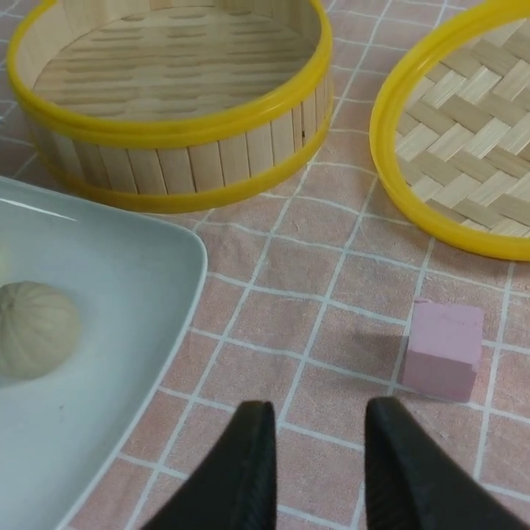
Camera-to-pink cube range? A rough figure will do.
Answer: The depth of the pink cube is 32 cm.
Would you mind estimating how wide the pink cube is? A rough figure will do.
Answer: For the pink cube, the width is 3 cm.
